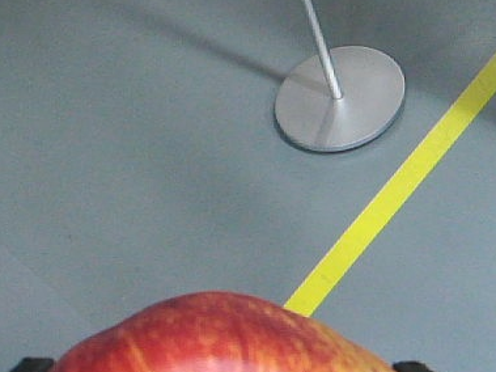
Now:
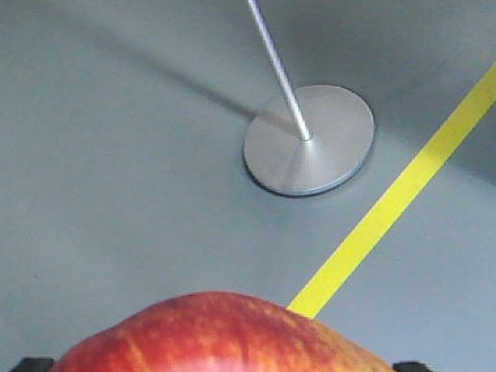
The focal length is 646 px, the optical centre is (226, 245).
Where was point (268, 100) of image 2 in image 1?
[299, 62]
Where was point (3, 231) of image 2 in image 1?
[35, 195]
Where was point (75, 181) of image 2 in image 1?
[105, 146]
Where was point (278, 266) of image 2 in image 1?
[313, 219]
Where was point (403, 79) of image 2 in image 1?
[432, 38]
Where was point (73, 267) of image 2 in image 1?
[108, 227]
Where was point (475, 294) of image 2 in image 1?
out of view
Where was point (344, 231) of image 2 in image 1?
[378, 184]
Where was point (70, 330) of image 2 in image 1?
[107, 286]
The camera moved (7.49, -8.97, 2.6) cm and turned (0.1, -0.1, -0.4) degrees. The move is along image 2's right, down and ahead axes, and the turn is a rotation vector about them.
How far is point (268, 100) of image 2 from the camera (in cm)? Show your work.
Match in image 1: (299, 62)
Lens distortion: small
Corrected for the turn = (299, 62) rotated by (-0.1, 0.1, 0.4) degrees = (301, 64)
Disparity in y = 64 - 100 = -36 px
Pixels from centre = 64 - 245 = -181 px
Depth = (focal length × move down - pixels from centre × move ahead) / disparity = (646 × (-8.97) - (-181) × 2.6) / (-36) = (-5794.62 - (-470.6)) / (-36) = -5324.02 / (-36) = 147.9 cm
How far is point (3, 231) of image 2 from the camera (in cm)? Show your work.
Match in image 1: (35, 195)
Lens distortion: small
Corrected for the turn = (35, 195) rotated by (-0.1, 0.1, 0.4) degrees = (37, 195)
Disparity in y = 195 - 231 = -36 px
Pixels from centre = 195 - 245 = -50 px
Depth = (focal length × move down - pixels from centre × move ahead) / disparity = (646 × (-8.97) - (-50) × 2.6) / (-36) = (-5794.62 - (-130)) / (-36) = -5664.62 / (-36) = 157.4 cm
